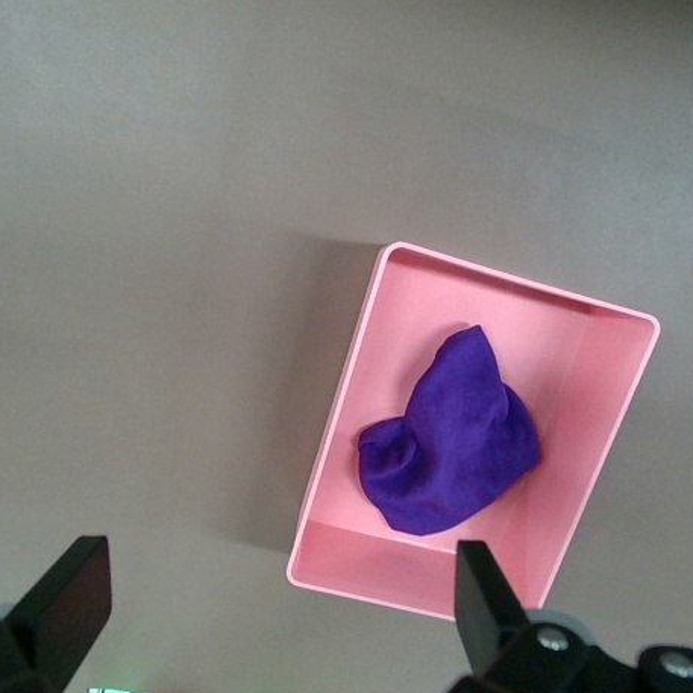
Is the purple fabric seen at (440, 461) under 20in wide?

Yes.

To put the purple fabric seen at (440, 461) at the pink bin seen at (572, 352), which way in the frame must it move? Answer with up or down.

Up.

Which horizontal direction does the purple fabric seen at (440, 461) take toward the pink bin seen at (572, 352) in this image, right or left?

Right.

